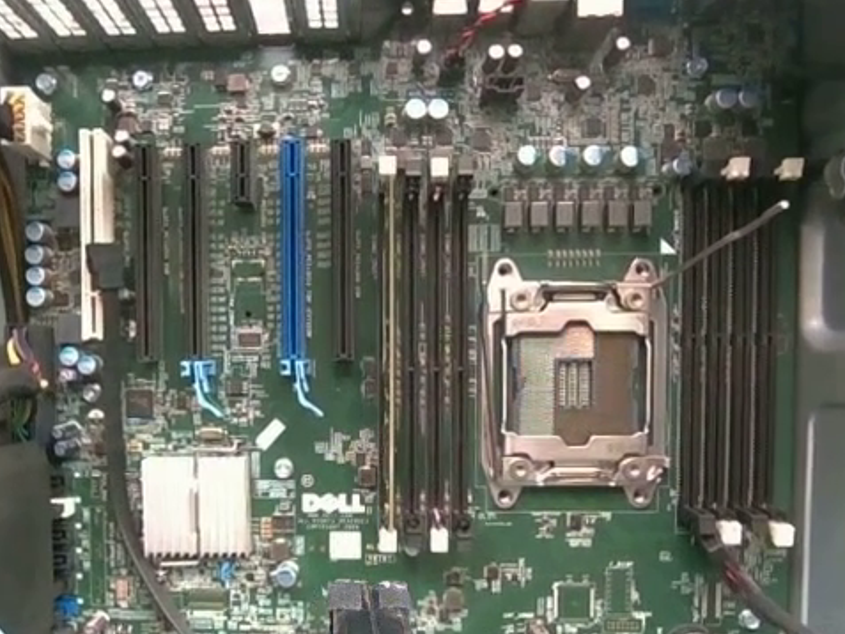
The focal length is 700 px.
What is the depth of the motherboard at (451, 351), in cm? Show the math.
Actual span ≈ 30.8 cm
Opposite edges: (61, 351), (792, 351)
Apparent span = 792 - 61 = 731 px
Depth = focal length · actual span / apparent span = 700 · 30.8 / 731 = 29.5 cm
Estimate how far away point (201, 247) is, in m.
0.290
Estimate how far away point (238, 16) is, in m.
0.273
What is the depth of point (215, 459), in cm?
29.6
